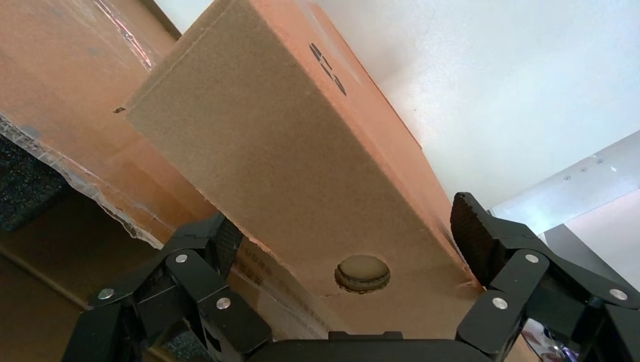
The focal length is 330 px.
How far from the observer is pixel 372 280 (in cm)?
12.9

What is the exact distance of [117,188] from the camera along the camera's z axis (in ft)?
0.47

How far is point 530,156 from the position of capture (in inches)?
14.08

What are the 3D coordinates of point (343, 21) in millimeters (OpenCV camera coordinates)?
(21, -149, 297)

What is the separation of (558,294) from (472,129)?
282 millimetres

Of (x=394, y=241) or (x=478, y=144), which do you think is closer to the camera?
(x=394, y=241)

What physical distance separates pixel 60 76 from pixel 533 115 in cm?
38.7

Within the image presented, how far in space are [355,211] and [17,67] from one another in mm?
150

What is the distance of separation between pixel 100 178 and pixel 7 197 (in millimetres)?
215

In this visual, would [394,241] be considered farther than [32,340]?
No

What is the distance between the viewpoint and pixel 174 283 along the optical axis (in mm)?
102

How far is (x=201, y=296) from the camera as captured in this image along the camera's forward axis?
0.09m

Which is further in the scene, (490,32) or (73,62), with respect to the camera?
(490,32)

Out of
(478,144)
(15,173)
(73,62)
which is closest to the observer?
(73,62)

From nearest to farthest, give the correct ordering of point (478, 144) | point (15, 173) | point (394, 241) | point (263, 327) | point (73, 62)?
point (263, 327), point (394, 241), point (73, 62), point (15, 173), point (478, 144)

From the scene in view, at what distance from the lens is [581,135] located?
1.129 ft

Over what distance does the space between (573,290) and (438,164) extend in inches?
11.27

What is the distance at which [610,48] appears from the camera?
12.06 inches

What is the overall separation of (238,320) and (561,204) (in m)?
0.88

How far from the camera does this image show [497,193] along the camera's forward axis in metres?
0.38

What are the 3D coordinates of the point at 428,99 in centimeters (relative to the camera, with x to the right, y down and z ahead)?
(10.9, -8.7, 33.3)

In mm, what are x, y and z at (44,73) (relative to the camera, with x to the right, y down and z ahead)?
(-122, -49, 143)

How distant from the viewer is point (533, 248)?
110mm
